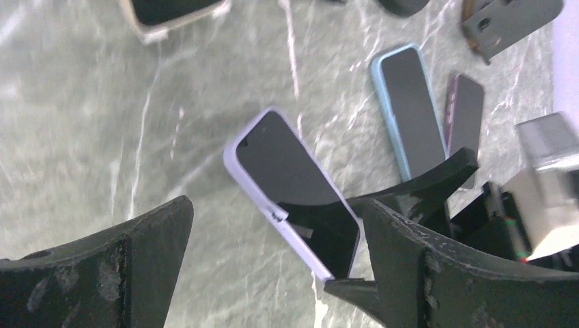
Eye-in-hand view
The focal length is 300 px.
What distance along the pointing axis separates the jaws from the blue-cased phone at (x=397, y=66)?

approximately 19.8 cm

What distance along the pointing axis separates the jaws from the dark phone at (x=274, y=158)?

approximately 6.9 cm

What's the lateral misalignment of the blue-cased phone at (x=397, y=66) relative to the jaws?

right 11.9 cm

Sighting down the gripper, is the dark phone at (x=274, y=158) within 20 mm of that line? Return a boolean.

false

